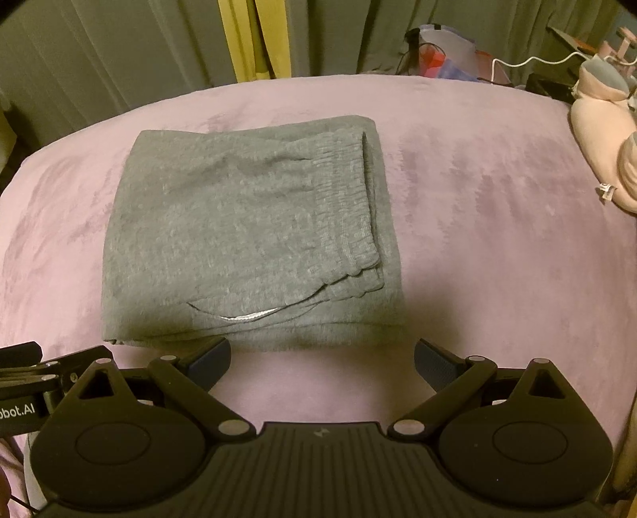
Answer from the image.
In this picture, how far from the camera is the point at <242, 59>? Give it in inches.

34.8 inches

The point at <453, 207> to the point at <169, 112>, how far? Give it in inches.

18.9 inches

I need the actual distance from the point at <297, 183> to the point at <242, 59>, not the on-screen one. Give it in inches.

38.3 inches

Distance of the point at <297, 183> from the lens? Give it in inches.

10.3 inches

